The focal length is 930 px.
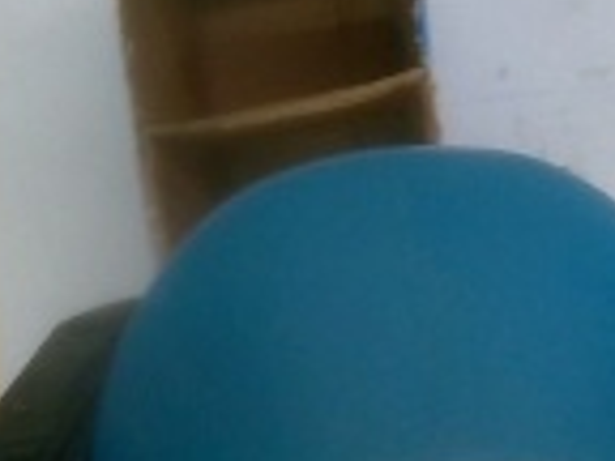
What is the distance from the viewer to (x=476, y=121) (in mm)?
471

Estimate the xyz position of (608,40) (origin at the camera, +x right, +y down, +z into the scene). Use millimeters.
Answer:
(149, -93, 466)

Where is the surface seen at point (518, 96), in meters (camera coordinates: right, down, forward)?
(0.106, -0.066, 0.470)

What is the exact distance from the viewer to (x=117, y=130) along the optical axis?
49.6 centimetres

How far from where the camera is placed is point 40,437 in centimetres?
7.7

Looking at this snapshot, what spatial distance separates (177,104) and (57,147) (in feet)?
0.420

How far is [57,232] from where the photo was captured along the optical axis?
0.502 m

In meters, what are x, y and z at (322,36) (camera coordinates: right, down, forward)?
(0.008, -0.096, 0.471)

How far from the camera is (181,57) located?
42.4cm

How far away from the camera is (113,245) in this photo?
49.9 cm

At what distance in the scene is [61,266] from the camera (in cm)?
50.3

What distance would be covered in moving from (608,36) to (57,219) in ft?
0.981

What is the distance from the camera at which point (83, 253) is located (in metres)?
0.501

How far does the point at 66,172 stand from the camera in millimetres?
500
